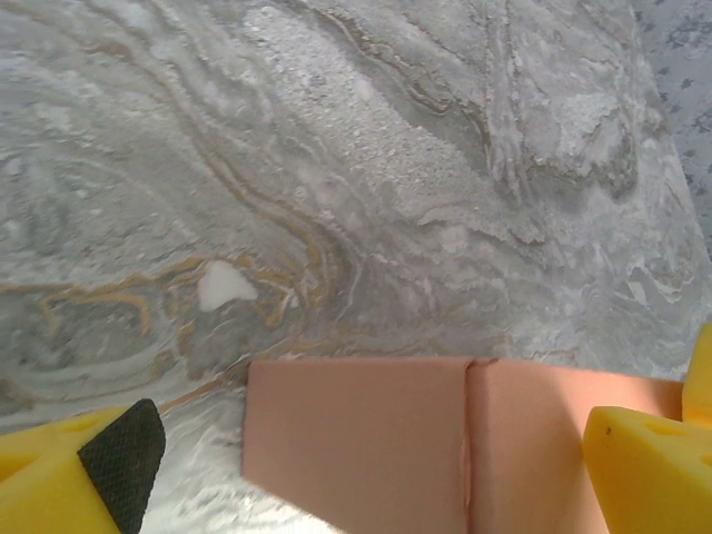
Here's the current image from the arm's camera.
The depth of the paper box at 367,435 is 9.9 cm.
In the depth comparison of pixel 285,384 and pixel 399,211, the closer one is pixel 285,384.
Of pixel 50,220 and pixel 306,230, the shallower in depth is pixel 50,220.
